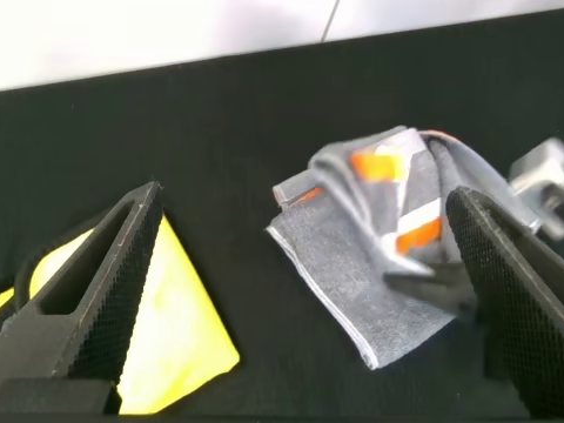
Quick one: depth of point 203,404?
Approximately 30.5 cm.

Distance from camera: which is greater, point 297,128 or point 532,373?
Point 297,128.

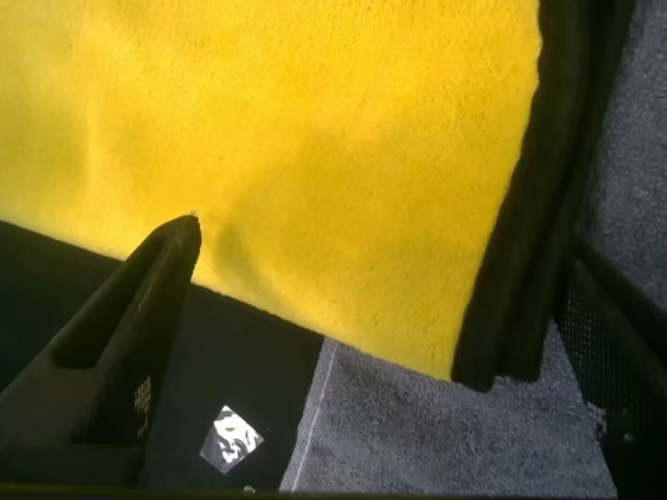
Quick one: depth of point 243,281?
Approximately 14.4 cm.

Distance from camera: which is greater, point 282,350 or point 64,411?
Point 282,350.

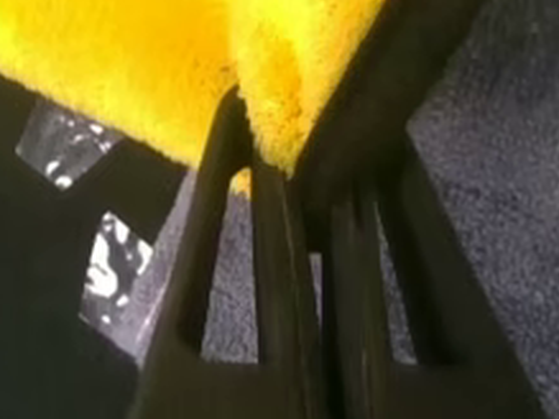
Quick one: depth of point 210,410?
Approximately 7.8 cm.

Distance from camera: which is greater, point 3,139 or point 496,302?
Point 3,139.

